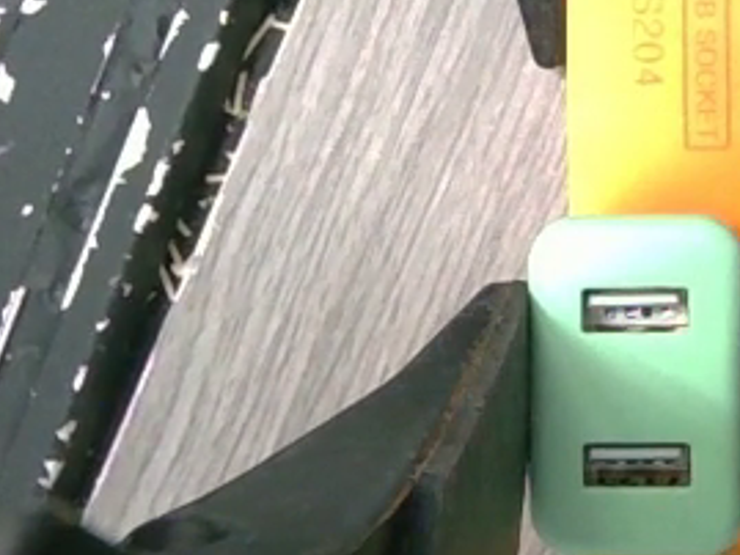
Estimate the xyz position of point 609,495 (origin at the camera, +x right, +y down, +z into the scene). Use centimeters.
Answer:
(2.7, 2.5, 13.6)

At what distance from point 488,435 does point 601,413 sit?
3.2 centimetres

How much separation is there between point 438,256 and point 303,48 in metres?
0.05

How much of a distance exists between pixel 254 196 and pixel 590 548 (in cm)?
11.7

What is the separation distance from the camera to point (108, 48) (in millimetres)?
240

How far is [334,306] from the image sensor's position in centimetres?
23.2

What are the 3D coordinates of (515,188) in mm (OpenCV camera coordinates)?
(27, -16, 219)

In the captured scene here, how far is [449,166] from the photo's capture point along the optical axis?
0.22 meters

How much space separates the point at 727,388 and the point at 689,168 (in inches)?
2.14

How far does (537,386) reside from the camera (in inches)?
5.45

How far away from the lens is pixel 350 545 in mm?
73

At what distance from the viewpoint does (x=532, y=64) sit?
0.708 ft

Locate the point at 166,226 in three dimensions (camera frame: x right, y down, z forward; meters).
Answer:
(-0.037, -0.010, 0.241)

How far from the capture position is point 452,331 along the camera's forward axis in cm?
13.0

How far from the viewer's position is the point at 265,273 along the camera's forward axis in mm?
235

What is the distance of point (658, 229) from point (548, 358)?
2.0 centimetres

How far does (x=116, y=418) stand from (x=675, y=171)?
0.407ft

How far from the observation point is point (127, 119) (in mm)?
241
